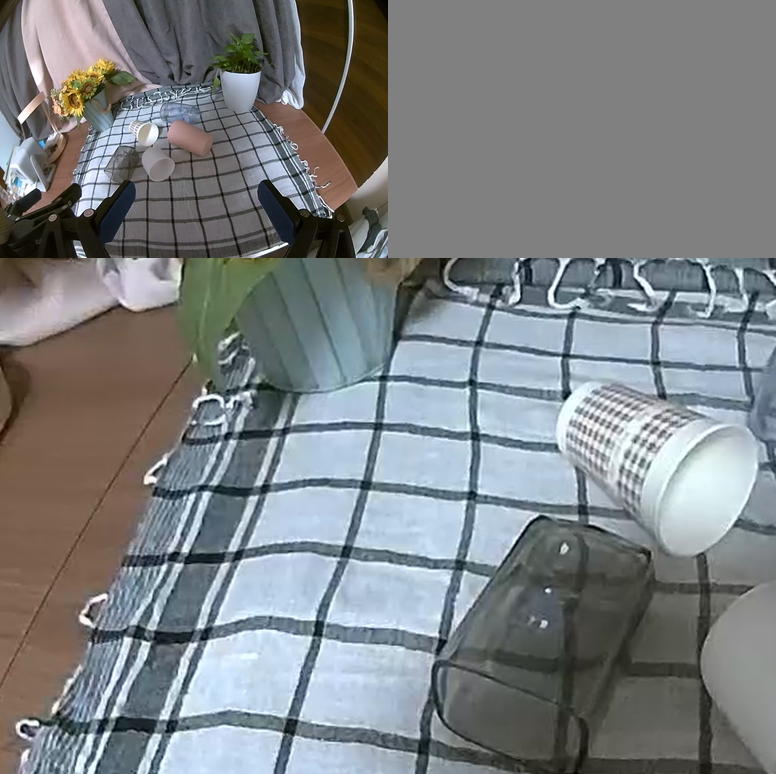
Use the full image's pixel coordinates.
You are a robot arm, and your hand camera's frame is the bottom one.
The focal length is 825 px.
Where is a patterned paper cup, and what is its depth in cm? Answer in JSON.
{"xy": [654, 465], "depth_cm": 37.9}
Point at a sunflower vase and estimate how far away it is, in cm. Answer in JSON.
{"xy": [320, 294], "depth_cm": 45.9}
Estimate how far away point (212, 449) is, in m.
0.486
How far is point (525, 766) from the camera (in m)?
0.339
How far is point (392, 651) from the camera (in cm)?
37.8
